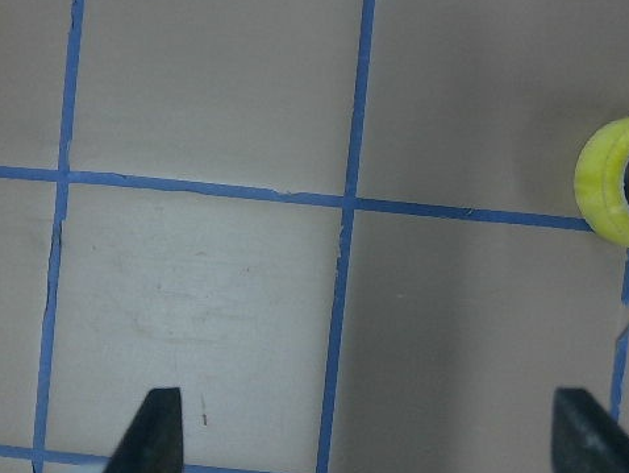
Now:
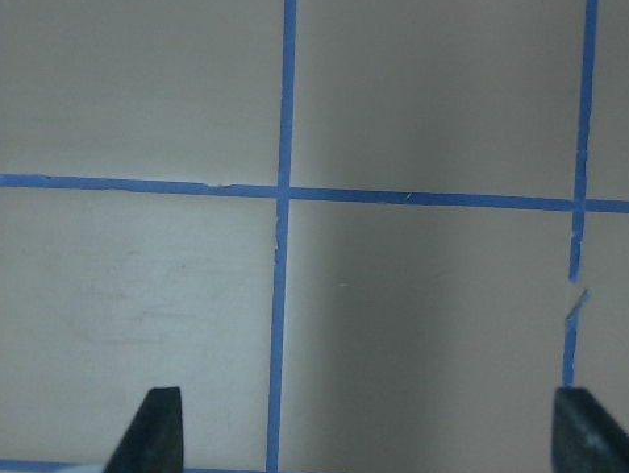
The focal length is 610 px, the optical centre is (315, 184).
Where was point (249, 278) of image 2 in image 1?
[310, 284]
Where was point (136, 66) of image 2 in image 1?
[213, 74]
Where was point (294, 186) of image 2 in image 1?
[359, 197]
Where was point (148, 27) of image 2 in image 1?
[227, 37]
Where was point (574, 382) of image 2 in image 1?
[621, 403]
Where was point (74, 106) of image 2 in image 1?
[152, 109]
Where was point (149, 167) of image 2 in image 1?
[220, 172]
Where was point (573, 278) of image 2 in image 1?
[625, 300]
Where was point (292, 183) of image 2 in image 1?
[358, 194]
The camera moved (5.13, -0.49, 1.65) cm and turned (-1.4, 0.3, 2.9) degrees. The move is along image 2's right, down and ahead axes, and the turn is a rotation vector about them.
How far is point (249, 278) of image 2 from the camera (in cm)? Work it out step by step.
Same point in image 1: (310, 284)
Lens distortion: small
Corrected for the turn = (310, 284) rotated by (1.4, -0.3, -2.9) degrees = (312, 269)
Shift in x = 312 - 249 = 63 px
Pixels from centre = 312 - 315 = -3 px
Depth = (focal length * move right - pixels from centre * move ahead) / shift = (610 * 5.13 - (-3) * 1.65) / 63 = (3129.3 - (-4.95)) / 63 = 3134.25 / 63 = 49.8 cm
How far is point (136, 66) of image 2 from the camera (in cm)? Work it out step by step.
Same point in image 1: (213, 74)
Lens distortion: small
Corrected for the turn = (213, 74) rotated by (1.4, -0.3, -2.9) degrees = (203, 64)
Shift in x = 203 - 136 = 67 px
Pixels from centre = 203 - 315 = -112 px
Depth = (focal length * move right - pixels from centre * move ahead) / shift = (610 * 5.13 - (-112) * 1.65) / 67 = (3129.3 - (-184.8)) / 67 = 3314.1 / 67 = 49.5 cm
